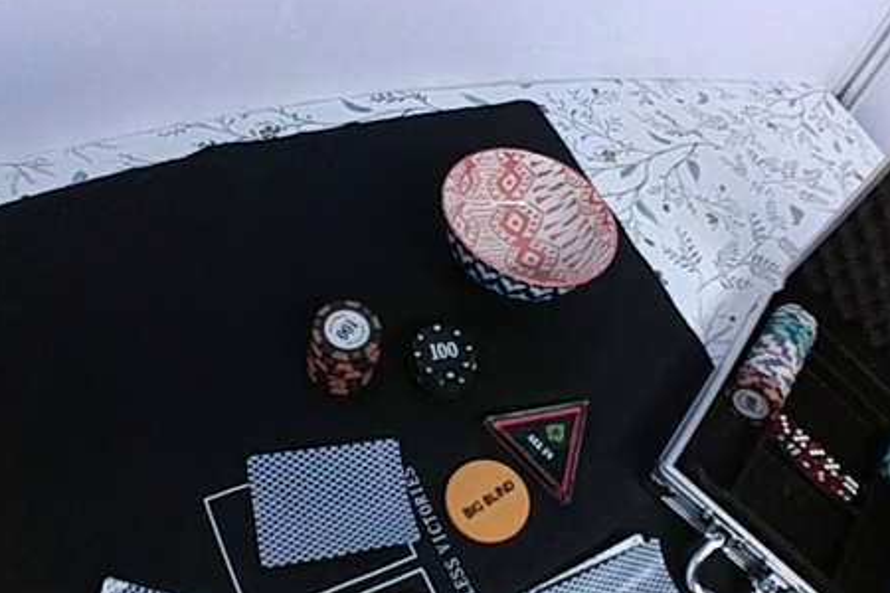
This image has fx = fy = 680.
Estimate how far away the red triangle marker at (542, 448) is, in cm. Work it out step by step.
Real size ≈ 5.1 cm
Endpoints: (536, 410), (550, 492)
Size in the image = sqrt((550 - 536)^2 + (492 - 410)^2) = 83 px
Distance = focal length * real size / size in the image = 680 * 5.1 / 83 = 41.8 cm
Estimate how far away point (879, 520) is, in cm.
42.2
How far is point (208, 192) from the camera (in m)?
0.436
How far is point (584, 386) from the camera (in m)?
0.428
